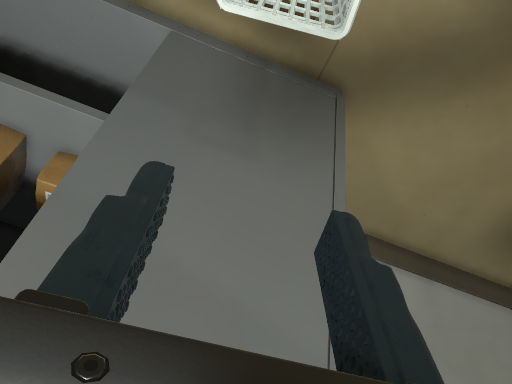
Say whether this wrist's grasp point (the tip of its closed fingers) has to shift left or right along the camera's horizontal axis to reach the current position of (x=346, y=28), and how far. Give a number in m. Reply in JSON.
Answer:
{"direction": "right", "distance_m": 0.085}

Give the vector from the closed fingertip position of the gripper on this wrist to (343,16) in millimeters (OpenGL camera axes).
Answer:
(84, 169, -239)

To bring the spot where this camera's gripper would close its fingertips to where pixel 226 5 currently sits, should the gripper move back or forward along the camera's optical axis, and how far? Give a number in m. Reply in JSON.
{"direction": "forward", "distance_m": 0.234}

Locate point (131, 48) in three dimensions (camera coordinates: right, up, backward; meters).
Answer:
(-0.302, 0.348, -1.028)

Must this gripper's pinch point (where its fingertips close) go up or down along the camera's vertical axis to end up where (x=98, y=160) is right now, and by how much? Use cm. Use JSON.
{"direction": "up", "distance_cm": 5.5}

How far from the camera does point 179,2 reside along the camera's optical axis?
3.277 feet

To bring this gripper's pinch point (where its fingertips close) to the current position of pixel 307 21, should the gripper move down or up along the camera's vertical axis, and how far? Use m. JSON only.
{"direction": "up", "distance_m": 0.166}

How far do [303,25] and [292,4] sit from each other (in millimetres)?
35

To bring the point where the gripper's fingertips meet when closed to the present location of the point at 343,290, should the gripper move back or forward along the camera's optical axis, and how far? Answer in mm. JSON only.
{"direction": "back", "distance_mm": 33}

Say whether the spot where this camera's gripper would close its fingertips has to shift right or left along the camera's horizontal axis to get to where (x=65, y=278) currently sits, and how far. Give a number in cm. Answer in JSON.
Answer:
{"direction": "left", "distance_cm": 3.5}

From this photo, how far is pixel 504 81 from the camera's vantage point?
101.0 cm

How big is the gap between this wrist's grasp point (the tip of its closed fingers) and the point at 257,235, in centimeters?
50.8

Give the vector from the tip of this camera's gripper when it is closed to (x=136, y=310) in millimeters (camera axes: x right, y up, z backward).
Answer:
(-141, -136, -359)

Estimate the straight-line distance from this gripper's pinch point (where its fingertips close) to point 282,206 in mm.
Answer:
569

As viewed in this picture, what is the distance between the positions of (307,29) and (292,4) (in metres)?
0.039

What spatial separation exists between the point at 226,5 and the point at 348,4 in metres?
0.111

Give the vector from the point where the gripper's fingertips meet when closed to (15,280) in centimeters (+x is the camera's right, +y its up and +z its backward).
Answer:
(-27.3, -9.4, -33.3)

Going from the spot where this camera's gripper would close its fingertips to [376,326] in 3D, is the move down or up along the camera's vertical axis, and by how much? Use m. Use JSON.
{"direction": "down", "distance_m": 0.025}

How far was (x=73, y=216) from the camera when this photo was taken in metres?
0.567

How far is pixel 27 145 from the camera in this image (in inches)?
32.21
